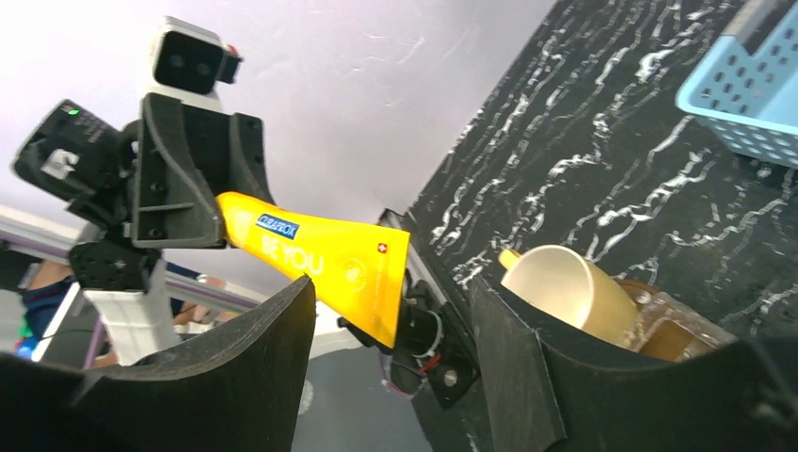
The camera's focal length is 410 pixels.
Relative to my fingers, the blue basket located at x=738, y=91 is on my right.
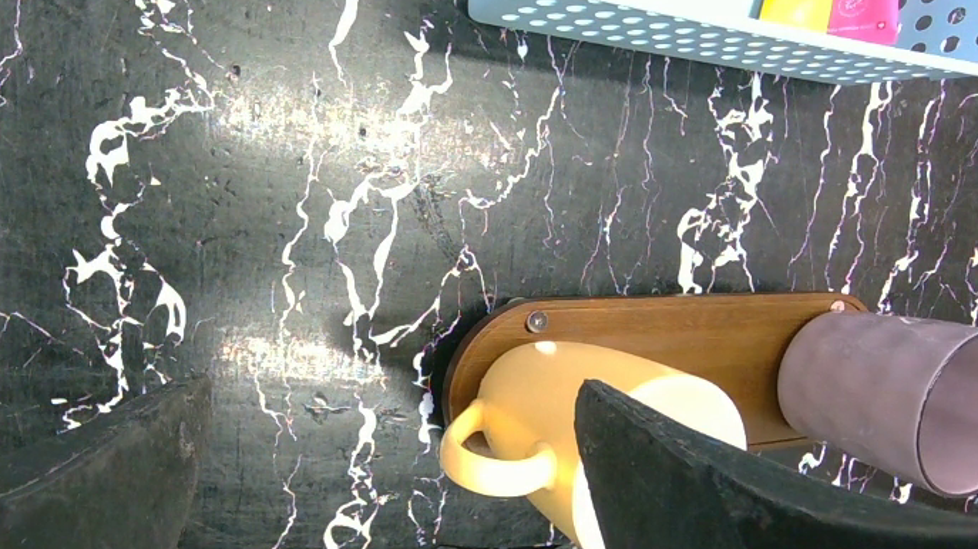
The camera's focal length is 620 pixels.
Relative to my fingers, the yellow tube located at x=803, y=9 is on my right.
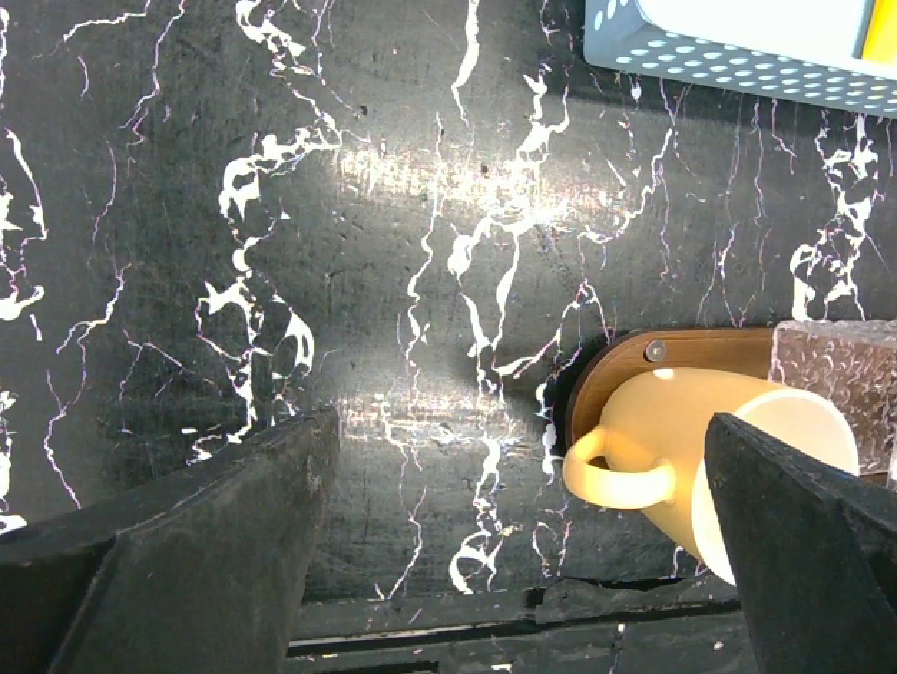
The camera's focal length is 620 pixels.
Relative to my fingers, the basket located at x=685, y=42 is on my right.
